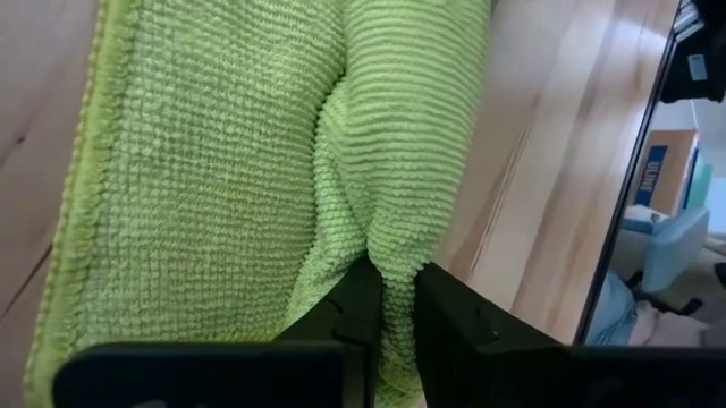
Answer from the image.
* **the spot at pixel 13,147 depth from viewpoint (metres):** 0.063
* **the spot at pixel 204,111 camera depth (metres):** 0.086
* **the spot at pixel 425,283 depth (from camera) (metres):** 0.083
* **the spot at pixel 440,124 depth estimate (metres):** 0.098
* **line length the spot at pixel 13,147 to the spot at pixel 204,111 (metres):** 0.035
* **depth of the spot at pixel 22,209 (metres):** 0.065
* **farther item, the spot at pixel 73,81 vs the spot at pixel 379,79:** spot at pixel 379,79
